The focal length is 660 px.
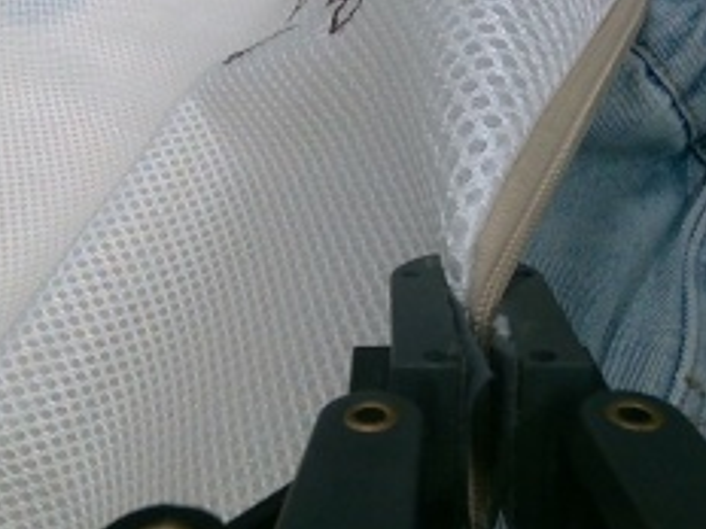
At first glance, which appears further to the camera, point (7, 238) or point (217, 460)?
point (7, 238)

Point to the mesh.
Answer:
(141, 205)

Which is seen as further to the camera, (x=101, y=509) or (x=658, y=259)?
(x=658, y=259)

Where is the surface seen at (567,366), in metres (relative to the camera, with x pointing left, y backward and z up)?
(-0.028, -0.083, -0.013)

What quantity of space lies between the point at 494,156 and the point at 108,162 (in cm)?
20.0

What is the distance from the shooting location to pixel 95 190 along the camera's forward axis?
0.28 metres

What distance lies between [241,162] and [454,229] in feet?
0.37

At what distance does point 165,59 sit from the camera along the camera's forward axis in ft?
1.07

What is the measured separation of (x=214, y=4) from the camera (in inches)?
13.76

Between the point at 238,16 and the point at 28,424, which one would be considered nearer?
the point at 28,424

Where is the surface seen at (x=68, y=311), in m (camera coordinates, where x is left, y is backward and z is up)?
(0.089, -0.216, -0.015)

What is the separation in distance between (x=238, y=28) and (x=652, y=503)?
12.67 inches

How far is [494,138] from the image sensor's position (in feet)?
0.46

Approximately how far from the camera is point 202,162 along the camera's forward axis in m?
0.23

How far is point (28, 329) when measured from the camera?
216 mm

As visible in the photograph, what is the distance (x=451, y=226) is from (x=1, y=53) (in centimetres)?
28.8

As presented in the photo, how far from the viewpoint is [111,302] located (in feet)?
0.71

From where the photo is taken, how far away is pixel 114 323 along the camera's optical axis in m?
0.22
